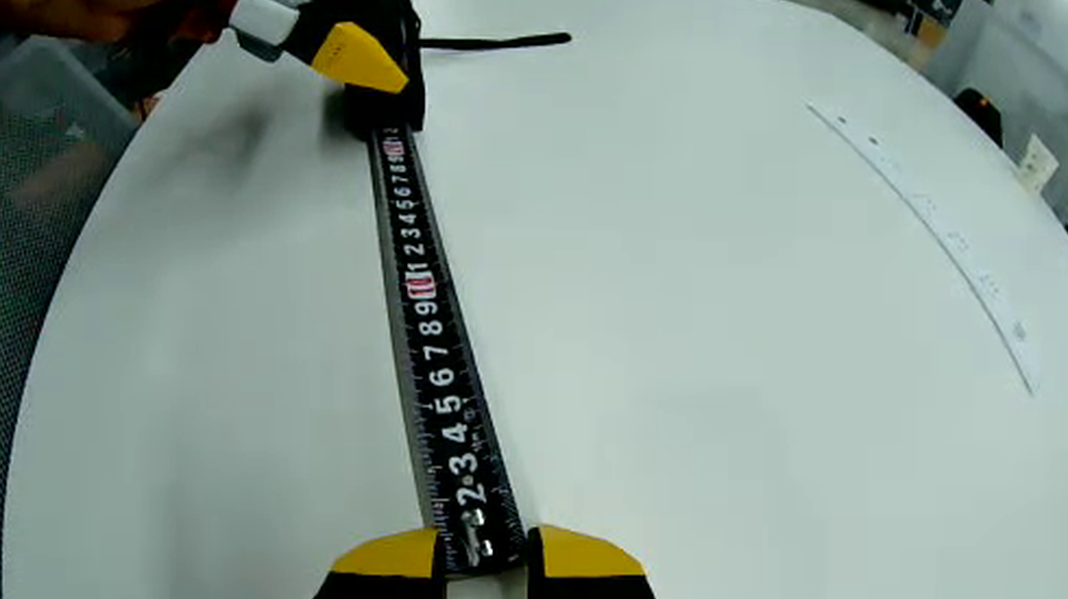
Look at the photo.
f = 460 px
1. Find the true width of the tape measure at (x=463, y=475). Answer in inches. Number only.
1.0
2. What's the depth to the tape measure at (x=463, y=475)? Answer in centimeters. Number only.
12.1
